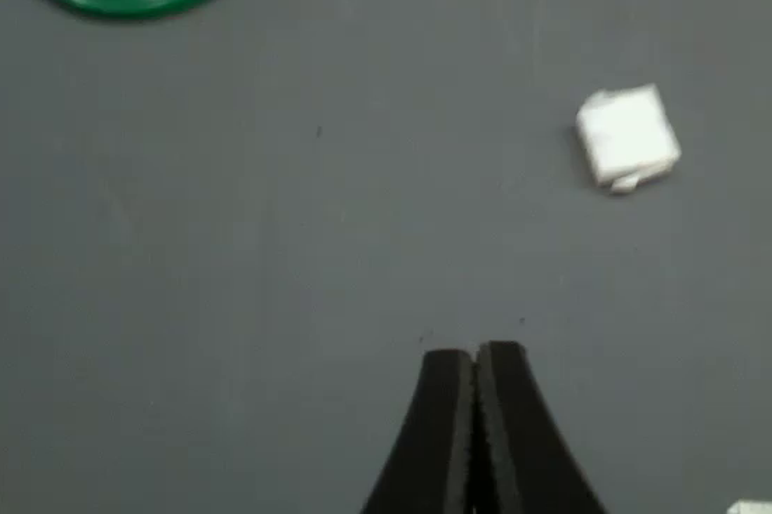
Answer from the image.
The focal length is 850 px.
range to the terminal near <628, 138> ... 10 inches.
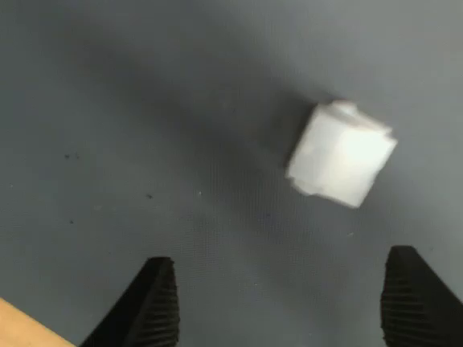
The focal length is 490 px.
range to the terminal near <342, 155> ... 6 inches.
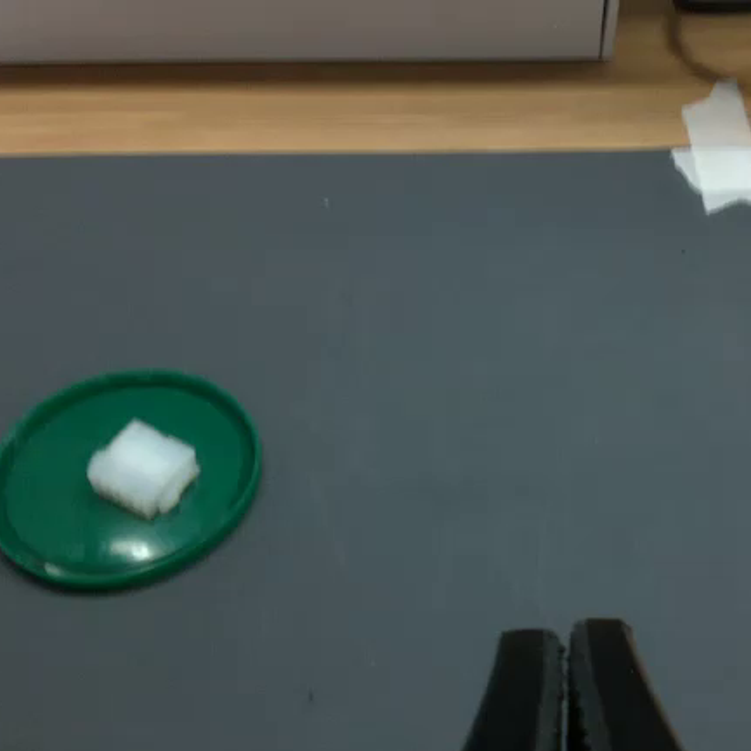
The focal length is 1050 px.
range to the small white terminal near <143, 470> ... 13 inches.
